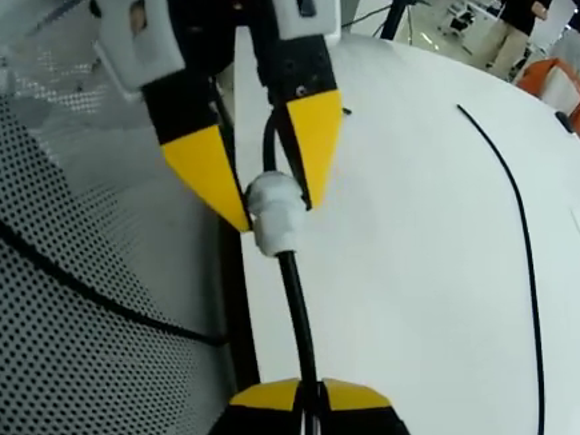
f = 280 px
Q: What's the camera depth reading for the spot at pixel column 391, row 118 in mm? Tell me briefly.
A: About 333 mm.
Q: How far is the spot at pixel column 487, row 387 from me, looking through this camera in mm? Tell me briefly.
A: It's about 169 mm away.
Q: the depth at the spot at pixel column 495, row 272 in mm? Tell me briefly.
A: 231 mm.
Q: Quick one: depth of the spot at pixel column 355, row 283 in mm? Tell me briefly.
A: Approximately 210 mm.
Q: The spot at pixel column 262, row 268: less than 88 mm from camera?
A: No
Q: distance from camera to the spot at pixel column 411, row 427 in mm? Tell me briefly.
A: Roughly 152 mm from the viewpoint.
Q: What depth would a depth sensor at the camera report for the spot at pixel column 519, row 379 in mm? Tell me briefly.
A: I'd estimate 171 mm.
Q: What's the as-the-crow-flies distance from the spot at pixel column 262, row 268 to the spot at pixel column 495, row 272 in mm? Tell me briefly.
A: I'd say 236 mm.
